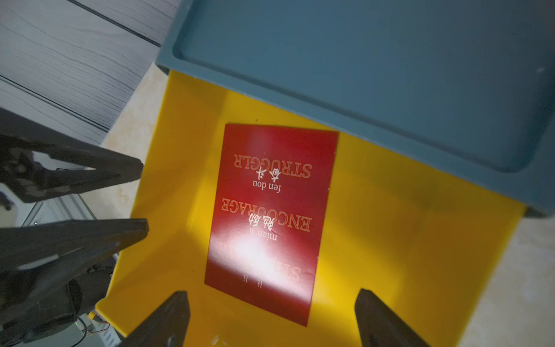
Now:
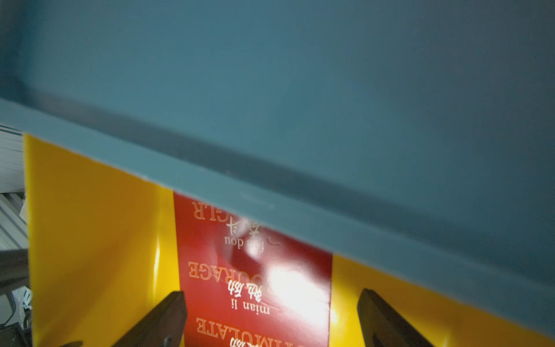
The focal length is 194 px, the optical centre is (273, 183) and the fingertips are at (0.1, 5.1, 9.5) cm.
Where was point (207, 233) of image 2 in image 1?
[241, 177]
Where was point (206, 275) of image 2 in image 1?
[234, 209]
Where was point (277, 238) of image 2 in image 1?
[291, 182]
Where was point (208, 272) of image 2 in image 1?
[236, 207]
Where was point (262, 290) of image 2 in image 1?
[274, 221]
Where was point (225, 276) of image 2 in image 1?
[248, 210]
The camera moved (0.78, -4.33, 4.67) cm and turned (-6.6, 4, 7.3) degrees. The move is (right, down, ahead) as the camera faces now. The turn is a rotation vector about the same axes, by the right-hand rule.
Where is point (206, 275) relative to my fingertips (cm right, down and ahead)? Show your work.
Match in image 1: (234, 209)
Lens distortion: small
With the camera's turn undone = (234, 209) rotated by (6.6, -4, -7.3) degrees = (222, 192)
Disparity in y = 192 - 275 = -83 px
Pixels from centre = 192 - 183 = 9 px
Depth = (focal length * move down - pixels from centre * move ahead) / disparity = (194 * (-4.33) - 9 * 4.67) / (-83) = (-840.02 - 42.03) / (-83) = -882.05 / (-83) = 10.6 cm
Right of the camera ≈ -3.7 cm
Down from the camera ≈ 4.6 cm
From the fingertips = (right, down, depth) - fingertips = (-3.7, 4.6, 10.6) - (0.1, 5.1, 9.5) = (-3.8, -0.5, 1.1) cm
Between the fingers? maybe
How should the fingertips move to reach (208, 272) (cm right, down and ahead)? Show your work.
Match in image 1: (236, 207)
Lens distortion: small
With the camera's turn undone = (236, 207) rotated by (6.6, -4, -7.3) degrees = (224, 190)
Disparity in y = 190 - 272 = -82 px
Pixels from centre = 190 - 183 = 7 px
Depth = (focal length * move down - pixels from centre * move ahead) / disparity = (194 * (-4.33) - 7 * 4.67) / (-82) = (-840.02 - 32.69) / (-82) = -872.71 / (-82) = 10.6 cm
Right of the camera ≈ -3.6 cm
Down from the camera ≈ 4.5 cm
From the fingertips = (right, down, depth) - fingertips = (-3.6, 4.5, 10.6) - (0.1, 5.1, 9.5) = (-3.7, -0.6, 1.1) cm
Between the fingers? maybe
